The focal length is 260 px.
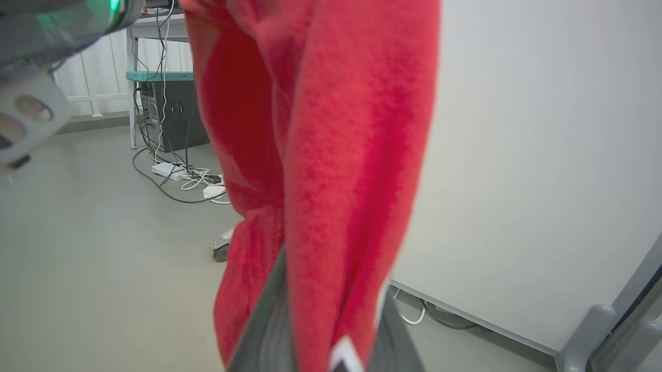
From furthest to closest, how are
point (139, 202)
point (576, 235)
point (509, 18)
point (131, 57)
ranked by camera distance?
point (131, 57) → point (139, 202) → point (576, 235) → point (509, 18)

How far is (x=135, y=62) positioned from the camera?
1.47 metres

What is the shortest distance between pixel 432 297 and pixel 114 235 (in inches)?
43.56

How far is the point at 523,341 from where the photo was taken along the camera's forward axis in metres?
0.59

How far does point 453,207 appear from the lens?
580mm

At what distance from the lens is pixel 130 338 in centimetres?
58.2

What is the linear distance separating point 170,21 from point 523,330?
63.39 inches

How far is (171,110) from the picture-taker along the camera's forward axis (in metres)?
1.64

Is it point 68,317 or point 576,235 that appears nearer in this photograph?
point 576,235

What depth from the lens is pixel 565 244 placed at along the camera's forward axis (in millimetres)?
486

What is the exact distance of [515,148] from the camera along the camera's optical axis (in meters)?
0.48

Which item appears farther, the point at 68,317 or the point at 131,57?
the point at 131,57

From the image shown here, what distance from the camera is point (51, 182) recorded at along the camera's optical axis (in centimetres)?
124.5

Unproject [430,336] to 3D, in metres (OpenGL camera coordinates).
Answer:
(0.270, -0.403, -0.661)

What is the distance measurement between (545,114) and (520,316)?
463mm

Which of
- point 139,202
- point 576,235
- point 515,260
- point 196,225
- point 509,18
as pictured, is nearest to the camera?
point 509,18

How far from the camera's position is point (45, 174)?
1.31 meters

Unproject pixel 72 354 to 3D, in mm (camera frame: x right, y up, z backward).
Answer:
(-575, -383, -531)

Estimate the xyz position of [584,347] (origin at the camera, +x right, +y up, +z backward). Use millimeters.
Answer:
(568, -361, -518)

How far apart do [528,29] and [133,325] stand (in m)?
1.06

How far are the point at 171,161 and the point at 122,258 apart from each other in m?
0.89

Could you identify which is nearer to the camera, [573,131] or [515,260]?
[573,131]

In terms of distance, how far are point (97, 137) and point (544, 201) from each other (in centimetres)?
270.1
